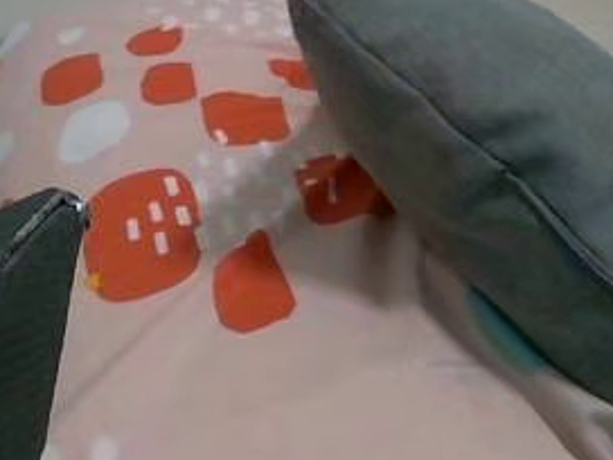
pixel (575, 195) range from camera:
14.5 inches.
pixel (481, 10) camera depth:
15.4 inches.
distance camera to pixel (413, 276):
17.8 inches.
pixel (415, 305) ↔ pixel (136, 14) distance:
13.8 inches.
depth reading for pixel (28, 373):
3.6 inches.
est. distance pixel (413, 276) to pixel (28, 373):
14.5 inches.
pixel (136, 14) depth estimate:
26.4 inches.
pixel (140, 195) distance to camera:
19.4 inches.
